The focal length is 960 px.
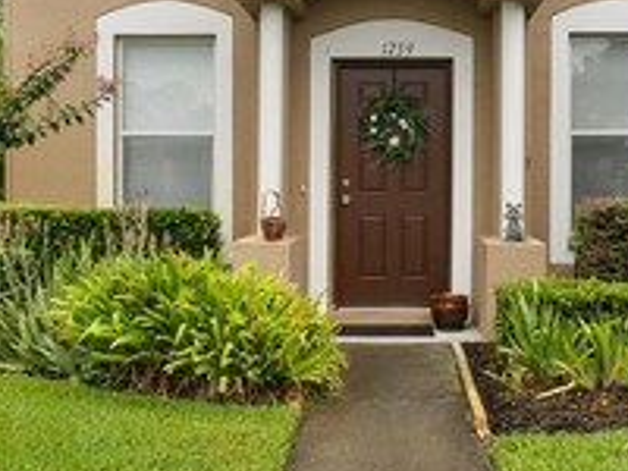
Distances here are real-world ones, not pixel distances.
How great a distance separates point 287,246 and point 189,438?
10.4 ft

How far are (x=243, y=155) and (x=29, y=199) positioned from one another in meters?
2.22

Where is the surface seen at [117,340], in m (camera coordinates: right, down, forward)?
(-1.27, 0.67, 6.53)

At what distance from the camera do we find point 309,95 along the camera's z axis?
9.60 metres

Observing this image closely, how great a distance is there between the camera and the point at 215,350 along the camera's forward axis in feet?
21.1

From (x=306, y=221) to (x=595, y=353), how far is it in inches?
149

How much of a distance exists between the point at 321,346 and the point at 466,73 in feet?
12.5

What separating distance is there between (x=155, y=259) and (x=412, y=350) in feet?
7.93

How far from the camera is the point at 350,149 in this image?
967cm

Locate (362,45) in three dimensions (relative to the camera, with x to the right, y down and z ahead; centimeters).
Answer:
(50, -192, 948)

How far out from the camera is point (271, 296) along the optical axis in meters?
6.84

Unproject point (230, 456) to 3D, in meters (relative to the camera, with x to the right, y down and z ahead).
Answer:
(-0.43, 1.17, 5.39)

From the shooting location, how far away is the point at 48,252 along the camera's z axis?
883 centimetres

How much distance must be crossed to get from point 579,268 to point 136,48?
16.2 ft

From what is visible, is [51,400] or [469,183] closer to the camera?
[51,400]

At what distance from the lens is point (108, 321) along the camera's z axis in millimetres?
6696

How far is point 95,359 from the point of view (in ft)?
22.2

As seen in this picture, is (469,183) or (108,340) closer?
(108,340)

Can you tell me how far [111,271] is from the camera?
7055 millimetres

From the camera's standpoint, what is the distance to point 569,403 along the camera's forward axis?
21.0 ft
